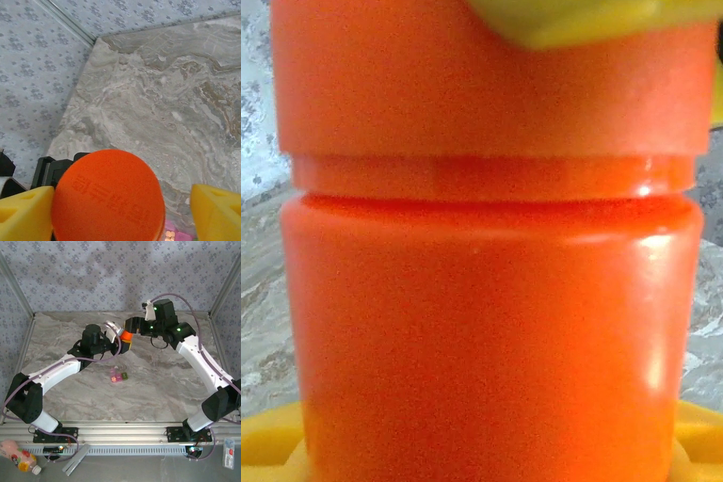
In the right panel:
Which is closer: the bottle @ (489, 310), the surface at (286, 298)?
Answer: For the bottle @ (489, 310) versus the surface at (286, 298), closer to the camera is the bottle @ (489, 310).
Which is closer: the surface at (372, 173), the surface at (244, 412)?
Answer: For the surface at (372, 173) versus the surface at (244, 412), closer to the camera is the surface at (372, 173).
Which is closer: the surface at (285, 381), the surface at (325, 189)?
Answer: For the surface at (285, 381) versus the surface at (325, 189), closer to the camera is the surface at (325, 189).
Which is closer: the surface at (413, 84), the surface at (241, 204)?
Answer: For the surface at (413, 84) versus the surface at (241, 204), closer to the camera is the surface at (413, 84).
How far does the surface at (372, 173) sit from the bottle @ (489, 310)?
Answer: A string stretched from the bottle @ (489, 310) to the surface at (372, 173) would measure 0.019 m.
